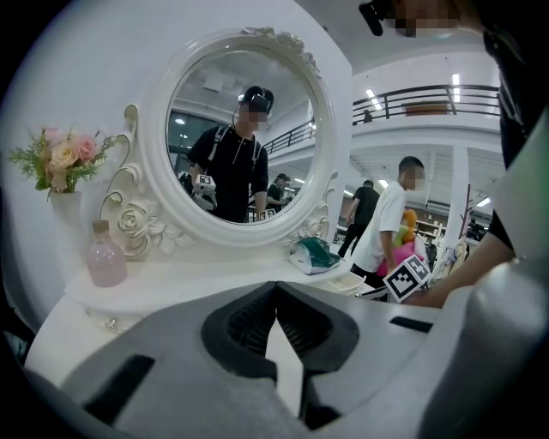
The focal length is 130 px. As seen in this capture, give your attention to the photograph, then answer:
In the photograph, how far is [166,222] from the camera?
22.2 centimetres

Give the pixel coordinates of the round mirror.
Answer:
(244,138)

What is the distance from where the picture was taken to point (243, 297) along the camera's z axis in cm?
7.6

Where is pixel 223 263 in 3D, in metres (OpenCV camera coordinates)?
(-0.129, 0.113, 0.301)

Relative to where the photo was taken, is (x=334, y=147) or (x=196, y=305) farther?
(x=334, y=147)

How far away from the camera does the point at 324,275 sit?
33.4 centimetres

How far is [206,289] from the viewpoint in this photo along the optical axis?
211mm

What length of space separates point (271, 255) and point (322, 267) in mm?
147

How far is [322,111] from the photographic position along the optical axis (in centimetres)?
37.5

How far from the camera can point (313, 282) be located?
31.1 centimetres

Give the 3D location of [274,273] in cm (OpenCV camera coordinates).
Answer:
(-0.2, 13.8, 31.3)

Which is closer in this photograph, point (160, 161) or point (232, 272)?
point (160, 161)

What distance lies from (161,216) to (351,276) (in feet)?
1.889

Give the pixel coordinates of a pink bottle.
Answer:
[105, 258]

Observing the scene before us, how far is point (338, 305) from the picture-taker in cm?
6.4

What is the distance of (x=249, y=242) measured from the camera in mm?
318

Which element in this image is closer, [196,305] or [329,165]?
[196,305]

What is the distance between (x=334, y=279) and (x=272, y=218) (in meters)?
0.281

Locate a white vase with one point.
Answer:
(64,232)

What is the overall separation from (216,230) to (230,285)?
0.397 ft
